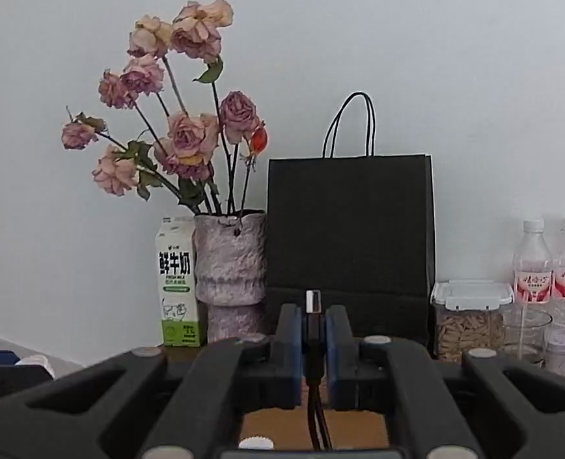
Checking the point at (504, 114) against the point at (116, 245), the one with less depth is the point at (504, 114).
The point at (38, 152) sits 113.1 centimeters from the camera.
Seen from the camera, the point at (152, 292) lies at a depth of 101.4 centimeters.
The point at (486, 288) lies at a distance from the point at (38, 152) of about 108.1 centimeters.
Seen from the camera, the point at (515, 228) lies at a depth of 71.8 centimeters.
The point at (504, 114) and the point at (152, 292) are 77.5 centimeters apart.
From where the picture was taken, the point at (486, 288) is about 69.1 centimeters away.
